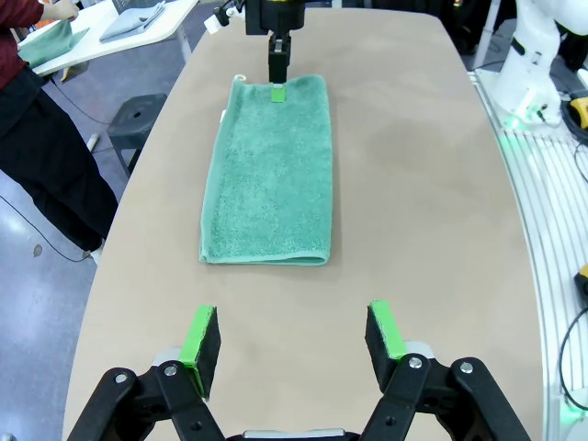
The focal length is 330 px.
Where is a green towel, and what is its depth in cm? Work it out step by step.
Pixel: (268, 195)
Endpoints: (210, 168), (332, 171)
Apparent span = √((332 − 210)² + (171 − 168)²) = 122 px
Actual span ≈ 17.3 cm
Depth = focal length × actual span / apparent span = 330 × 17.3 / 122 = 46.8 cm
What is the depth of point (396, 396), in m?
0.08
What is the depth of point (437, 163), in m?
0.46
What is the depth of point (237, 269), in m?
0.40
